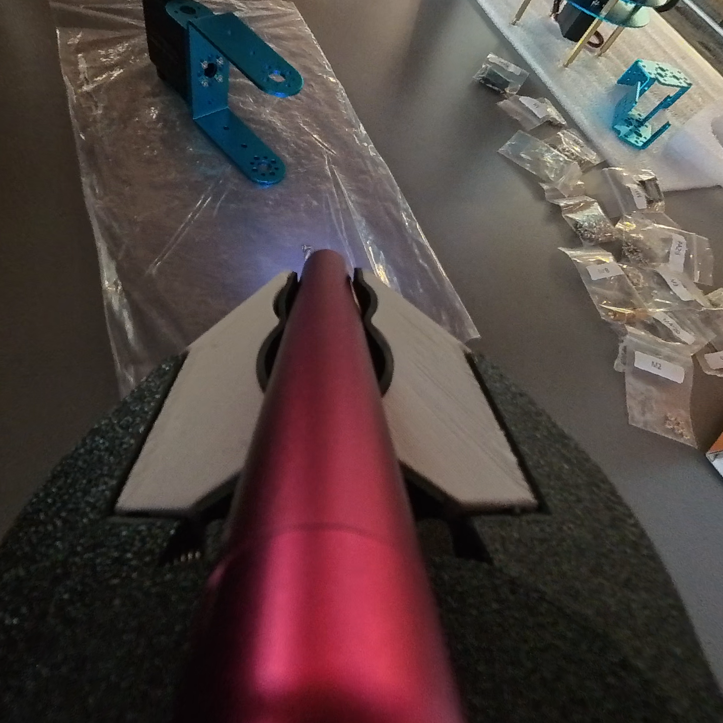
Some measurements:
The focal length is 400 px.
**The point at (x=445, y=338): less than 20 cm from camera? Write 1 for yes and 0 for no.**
1

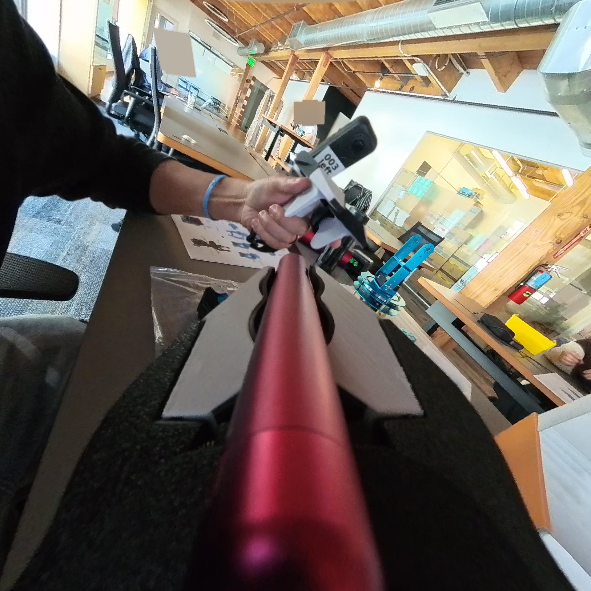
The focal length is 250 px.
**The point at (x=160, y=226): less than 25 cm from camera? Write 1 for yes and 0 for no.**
0

